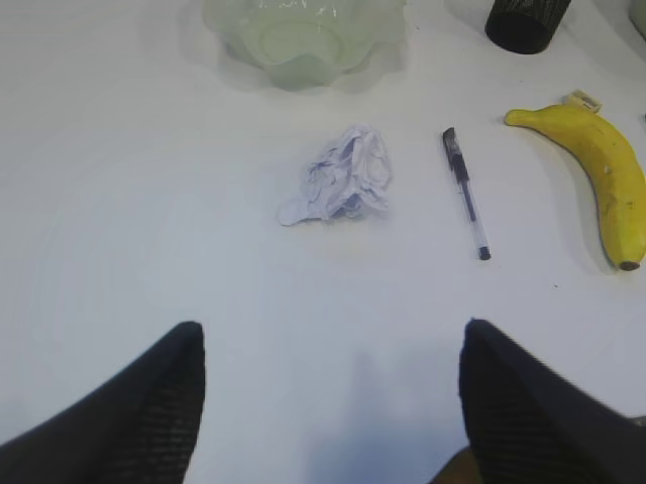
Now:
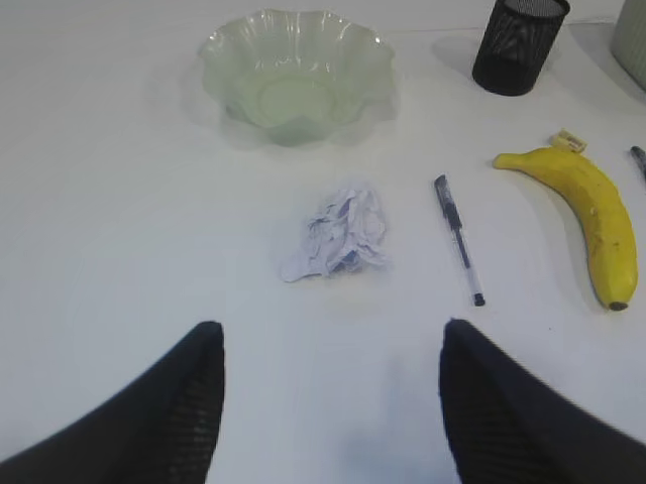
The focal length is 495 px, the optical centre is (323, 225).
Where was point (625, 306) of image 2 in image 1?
[637, 266]
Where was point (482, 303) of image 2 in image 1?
[488, 256]
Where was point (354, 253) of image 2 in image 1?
[357, 197]
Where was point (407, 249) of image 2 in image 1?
[411, 199]
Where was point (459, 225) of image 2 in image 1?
[466, 177]
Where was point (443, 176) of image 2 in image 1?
[452, 129]
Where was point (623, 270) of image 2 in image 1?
[636, 229]
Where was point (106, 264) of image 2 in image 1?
[92, 196]
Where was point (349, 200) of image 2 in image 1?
[354, 139]
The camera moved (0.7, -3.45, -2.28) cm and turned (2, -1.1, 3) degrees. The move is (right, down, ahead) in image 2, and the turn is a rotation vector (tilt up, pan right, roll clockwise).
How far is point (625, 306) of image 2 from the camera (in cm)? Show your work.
Same point in image 1: (637, 266)
Lens distortion: small
Corrected for the turn = (637, 266) rotated by (-2, 1.1, -3) degrees = (654, 267)
Parallax in y = 267 − 306 = -39 px
Pixels from centre = 267 − 225 = 42 px
Depth = (focal length × move down − pixels from centre × move ahead) ÷ parallax = (495 × (-3.45) − 42 × (-2.28)) ÷ (-39) = (-1707.75 − (-95.76)) ÷ (-39) = -1611.99 ÷ (-39) = 41.3 cm
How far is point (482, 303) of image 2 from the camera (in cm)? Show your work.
Same point in image 1: (488, 256)
Lens distortion: small
Corrected for the turn = (488, 256) rotated by (-2, 1.1, -3) degrees = (501, 265)
Parallax in y = 265 − 303 = -38 px
Pixels from centre = 265 − 225 = 40 px
Depth = (focal length × move down − pixels from centre × move ahead) ÷ parallax = (495 × (-3.45) − 40 × (-2.28)) ÷ (-38) = (-1707.75 − (-91.2)) ÷ (-38) = -1616.55 ÷ (-38) = 42.5 cm
